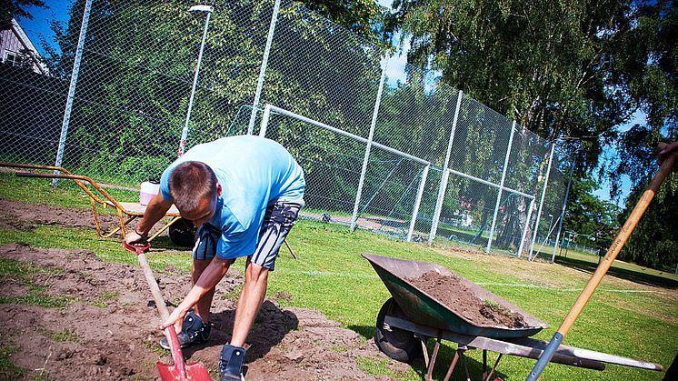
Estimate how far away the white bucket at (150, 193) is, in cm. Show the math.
Edges: (147, 181), (147, 205)
Real size ≈ 28.1 cm
Apparent size = 205 - 181 = 24 px
Focal length ≈ 490 px
Distance = focal length × real size / apparent size = 490 × 28.1 / 24 = 573.7 cm
